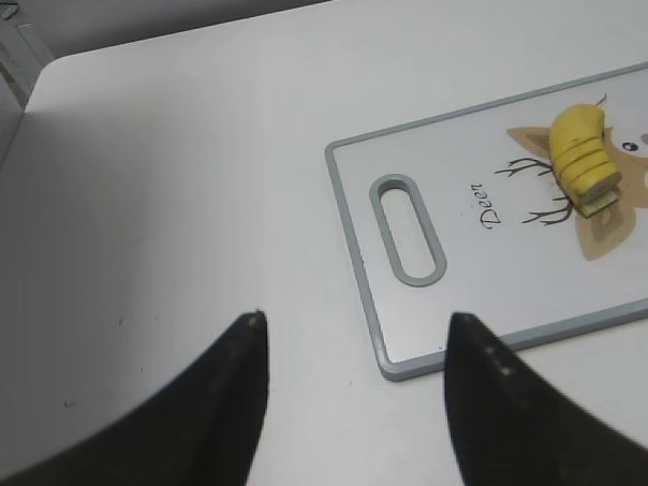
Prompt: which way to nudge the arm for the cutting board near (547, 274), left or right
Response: Going by the photo, right.

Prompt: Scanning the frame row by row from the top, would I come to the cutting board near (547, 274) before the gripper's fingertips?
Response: Yes.

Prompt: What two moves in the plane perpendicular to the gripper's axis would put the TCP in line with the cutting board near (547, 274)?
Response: Shift 5.3 inches right and 3.7 inches down.

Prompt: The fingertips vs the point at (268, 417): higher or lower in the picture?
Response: In the picture, the fingertips appear higher than the point at (268, 417).

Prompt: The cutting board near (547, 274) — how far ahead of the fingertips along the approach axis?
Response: Something like 8.9 inches.

